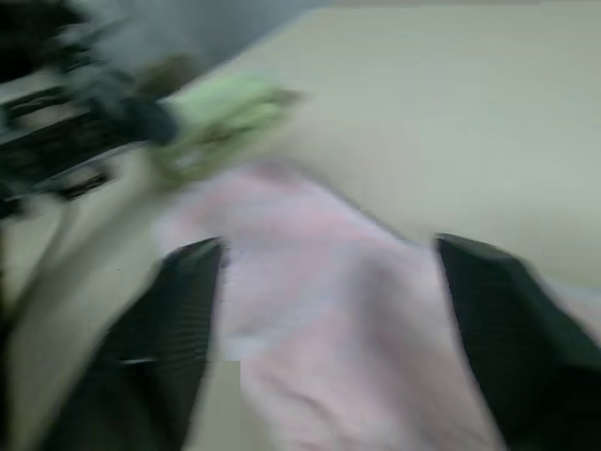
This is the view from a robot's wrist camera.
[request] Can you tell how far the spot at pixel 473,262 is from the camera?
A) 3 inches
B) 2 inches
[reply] A
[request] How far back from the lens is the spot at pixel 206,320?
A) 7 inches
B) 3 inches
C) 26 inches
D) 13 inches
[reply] B
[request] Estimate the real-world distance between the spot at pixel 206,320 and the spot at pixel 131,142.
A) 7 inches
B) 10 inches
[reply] A
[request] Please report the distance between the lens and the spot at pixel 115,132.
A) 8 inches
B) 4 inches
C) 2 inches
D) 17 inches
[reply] A
